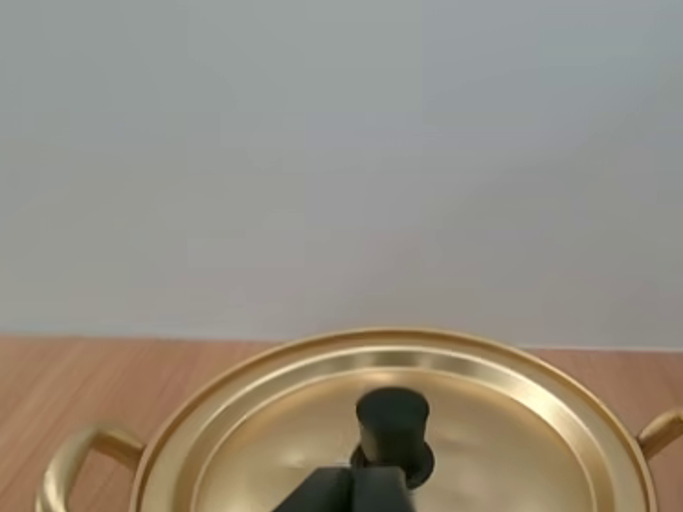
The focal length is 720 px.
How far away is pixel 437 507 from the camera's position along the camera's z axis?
8.00 inches

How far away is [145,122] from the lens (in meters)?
0.40

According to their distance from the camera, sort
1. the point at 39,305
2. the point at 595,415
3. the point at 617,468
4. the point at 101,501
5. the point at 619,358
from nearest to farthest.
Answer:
the point at 617,468
the point at 595,415
the point at 101,501
the point at 619,358
the point at 39,305

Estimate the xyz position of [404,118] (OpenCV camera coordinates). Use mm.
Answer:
(34, -72, 380)

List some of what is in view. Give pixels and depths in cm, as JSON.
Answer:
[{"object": "flat gold lid", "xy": [533, 511], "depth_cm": 20.7}, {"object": "small black knob", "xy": [395, 424], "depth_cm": 20.4}]

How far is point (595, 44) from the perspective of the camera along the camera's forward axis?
1.158ft

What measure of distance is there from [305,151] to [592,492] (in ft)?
0.79

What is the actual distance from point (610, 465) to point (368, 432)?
8.6cm

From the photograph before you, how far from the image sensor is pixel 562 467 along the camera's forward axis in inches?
9.02

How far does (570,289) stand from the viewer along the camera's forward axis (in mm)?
410

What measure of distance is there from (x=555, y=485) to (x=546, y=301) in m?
0.21

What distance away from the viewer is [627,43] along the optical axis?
0.35 meters

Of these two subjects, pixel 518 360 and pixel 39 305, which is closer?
pixel 518 360

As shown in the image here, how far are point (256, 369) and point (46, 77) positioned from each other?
214mm

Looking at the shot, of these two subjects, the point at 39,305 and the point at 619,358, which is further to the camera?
the point at 39,305

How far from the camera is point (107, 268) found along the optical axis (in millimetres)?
441

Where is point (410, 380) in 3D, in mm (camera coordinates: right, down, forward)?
(27, 49, 274)

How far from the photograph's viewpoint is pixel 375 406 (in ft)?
0.69
